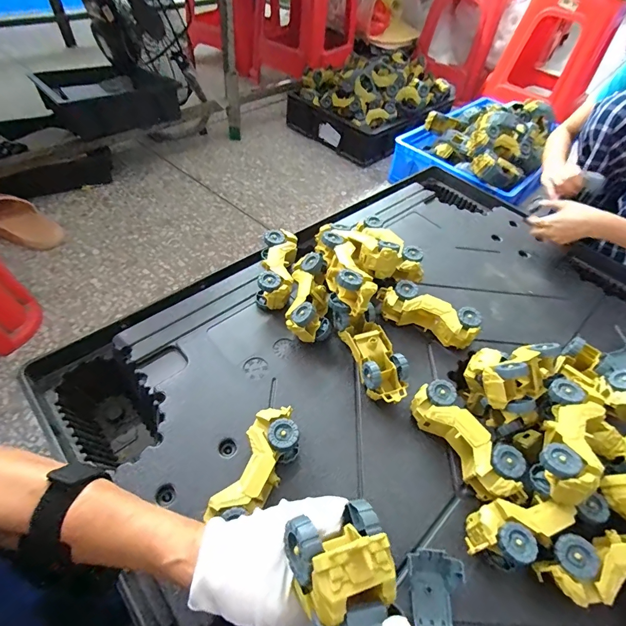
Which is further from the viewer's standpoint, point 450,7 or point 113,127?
point 450,7

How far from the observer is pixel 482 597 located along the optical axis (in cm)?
40.6

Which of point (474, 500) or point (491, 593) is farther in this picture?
point (474, 500)

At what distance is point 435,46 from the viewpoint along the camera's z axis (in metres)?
1.59

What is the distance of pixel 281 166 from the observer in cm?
120.0

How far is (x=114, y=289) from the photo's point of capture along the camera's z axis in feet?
2.70

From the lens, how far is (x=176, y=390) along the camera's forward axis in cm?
53.4

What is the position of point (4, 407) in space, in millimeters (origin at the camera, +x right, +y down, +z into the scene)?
(-547, 167, 637)

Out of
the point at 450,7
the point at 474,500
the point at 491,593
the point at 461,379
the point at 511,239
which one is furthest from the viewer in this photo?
the point at 450,7

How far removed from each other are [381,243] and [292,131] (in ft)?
3.05

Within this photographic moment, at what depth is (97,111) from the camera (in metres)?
1.04

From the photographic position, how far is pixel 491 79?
149.5 cm

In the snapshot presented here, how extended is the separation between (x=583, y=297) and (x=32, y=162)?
1.38 metres

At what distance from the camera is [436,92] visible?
1.31m

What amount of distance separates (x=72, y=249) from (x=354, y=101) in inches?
37.61

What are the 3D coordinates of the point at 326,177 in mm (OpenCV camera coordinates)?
(42, -439, 1161)

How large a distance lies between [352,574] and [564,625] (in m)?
0.35

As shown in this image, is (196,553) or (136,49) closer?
(196,553)

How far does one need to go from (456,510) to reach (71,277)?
2.980 feet

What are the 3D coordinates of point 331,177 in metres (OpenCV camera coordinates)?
(0.059, -0.441, 1.163)

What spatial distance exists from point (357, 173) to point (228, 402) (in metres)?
0.93

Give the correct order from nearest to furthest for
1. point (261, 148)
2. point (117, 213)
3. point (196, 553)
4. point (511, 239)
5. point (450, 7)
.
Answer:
point (196, 553), point (511, 239), point (117, 213), point (261, 148), point (450, 7)

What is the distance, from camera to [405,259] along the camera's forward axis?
667 mm
